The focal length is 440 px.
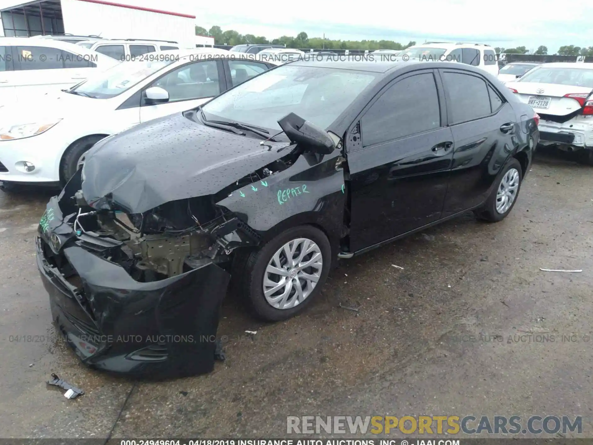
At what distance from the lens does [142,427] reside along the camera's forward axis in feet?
7.45

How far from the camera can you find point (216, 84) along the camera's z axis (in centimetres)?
586

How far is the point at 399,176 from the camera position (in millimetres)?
3436

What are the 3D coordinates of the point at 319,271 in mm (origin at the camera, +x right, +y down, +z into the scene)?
(171, 358, 3209)

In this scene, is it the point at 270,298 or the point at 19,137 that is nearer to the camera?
the point at 270,298

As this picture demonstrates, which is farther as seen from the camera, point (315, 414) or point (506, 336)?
point (506, 336)

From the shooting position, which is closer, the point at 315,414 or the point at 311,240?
the point at 315,414

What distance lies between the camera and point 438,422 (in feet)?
7.88

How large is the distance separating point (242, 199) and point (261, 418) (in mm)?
1230

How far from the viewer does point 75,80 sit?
8967 mm

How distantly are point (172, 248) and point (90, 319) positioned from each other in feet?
1.95

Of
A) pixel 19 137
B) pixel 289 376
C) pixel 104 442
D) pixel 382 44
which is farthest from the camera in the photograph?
pixel 382 44

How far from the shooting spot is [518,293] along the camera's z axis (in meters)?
3.64

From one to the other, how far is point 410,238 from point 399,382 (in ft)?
6.92

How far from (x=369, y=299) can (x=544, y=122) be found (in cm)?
557

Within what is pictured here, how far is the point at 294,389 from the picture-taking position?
256cm

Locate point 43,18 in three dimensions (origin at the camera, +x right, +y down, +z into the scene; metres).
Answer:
(-14.50, -11.66, 25.20)

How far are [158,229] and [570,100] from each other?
6.88 meters

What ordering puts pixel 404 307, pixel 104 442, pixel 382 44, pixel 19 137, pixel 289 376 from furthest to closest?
pixel 382 44
pixel 19 137
pixel 404 307
pixel 289 376
pixel 104 442

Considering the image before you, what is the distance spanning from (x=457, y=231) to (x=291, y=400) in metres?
3.04

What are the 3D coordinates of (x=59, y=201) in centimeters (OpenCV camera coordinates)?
(-174, -15, 322)

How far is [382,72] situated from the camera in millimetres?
3468

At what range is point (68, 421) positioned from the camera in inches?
90.1
